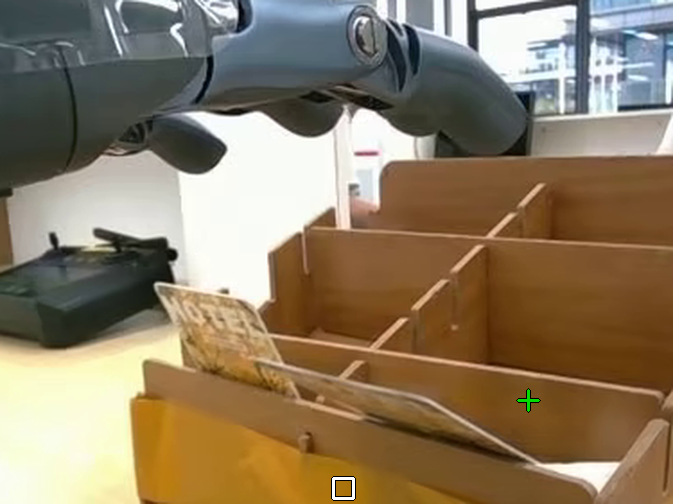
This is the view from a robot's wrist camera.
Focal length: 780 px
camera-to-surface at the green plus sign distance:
23 cm
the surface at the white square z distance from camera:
24 cm
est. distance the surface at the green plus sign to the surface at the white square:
6 cm
